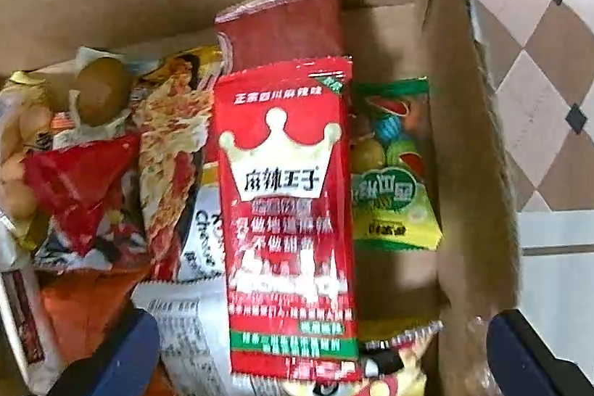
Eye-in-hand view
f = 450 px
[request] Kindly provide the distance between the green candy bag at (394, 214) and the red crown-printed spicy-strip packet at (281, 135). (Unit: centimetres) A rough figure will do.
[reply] 6 centimetres
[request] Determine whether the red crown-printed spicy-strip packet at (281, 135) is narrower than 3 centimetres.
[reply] no
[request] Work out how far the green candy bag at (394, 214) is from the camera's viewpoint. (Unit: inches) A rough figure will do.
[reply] 8 inches
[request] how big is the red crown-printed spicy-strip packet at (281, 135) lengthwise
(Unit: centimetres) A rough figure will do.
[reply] 13 centimetres
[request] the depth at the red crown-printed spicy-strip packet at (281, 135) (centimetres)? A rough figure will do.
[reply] 18 centimetres
